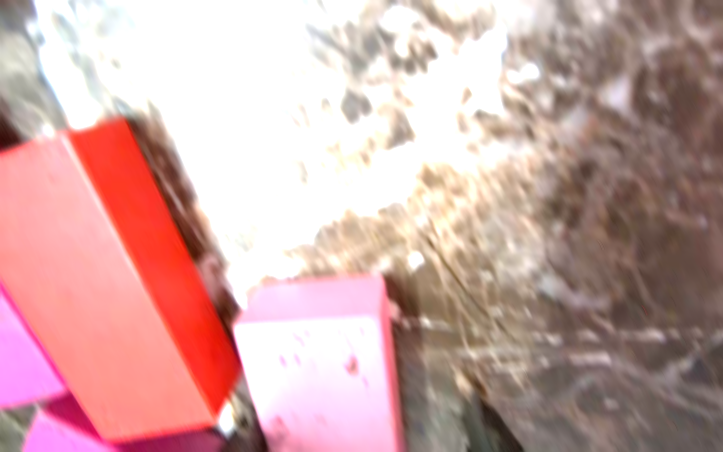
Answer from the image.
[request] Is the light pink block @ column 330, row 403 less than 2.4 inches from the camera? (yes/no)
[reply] no
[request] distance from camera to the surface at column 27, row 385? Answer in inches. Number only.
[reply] 3.4
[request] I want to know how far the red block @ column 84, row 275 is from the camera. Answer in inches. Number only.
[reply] 2.9
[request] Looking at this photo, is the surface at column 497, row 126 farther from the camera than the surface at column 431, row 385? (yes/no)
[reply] no
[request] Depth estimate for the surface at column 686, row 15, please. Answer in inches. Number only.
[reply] 2.4
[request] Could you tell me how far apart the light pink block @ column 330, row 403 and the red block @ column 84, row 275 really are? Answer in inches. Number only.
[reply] 2.0
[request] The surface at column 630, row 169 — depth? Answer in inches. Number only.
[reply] 2.8
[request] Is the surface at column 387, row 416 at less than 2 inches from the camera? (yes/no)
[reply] no
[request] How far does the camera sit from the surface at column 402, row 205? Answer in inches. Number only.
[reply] 3.1
